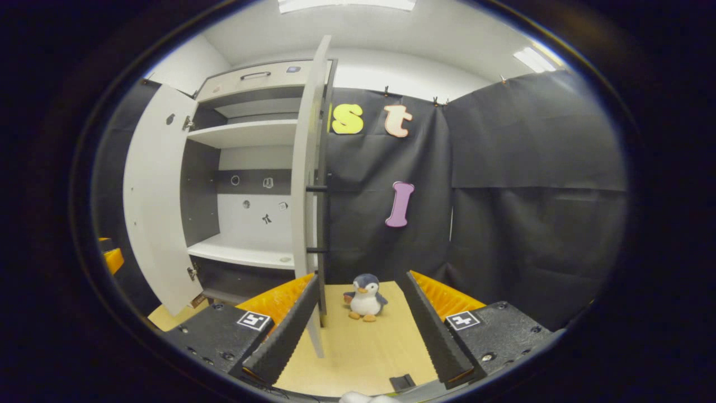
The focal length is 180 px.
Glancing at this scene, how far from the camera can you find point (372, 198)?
3.387 ft

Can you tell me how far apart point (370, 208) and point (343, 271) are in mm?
484

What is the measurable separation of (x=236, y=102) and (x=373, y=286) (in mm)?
958

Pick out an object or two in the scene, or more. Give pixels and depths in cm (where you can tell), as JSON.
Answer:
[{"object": "wooden table", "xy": [363, 347]}, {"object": "small dark block", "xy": [400, 382]}, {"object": "plush penguin", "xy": [364, 297], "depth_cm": 64.0}]

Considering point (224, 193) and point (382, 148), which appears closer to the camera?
point (224, 193)

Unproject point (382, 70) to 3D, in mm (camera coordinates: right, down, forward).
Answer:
(181, -1133, 954)

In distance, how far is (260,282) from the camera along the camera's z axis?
2.032 feet

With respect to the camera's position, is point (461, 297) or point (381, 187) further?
point (381, 187)

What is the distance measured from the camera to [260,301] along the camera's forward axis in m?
0.09

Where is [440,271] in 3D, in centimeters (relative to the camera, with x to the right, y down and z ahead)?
(58.9, 53.1, 110.0)

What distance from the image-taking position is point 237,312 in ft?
0.21

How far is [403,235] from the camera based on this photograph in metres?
1.07

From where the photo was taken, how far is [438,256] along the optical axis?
3.566 feet

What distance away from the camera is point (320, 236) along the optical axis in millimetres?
458

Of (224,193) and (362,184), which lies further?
(362,184)

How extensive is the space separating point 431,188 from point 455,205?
20.4 cm

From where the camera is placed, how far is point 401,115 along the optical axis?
976 mm

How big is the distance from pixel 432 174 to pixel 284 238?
0.92m
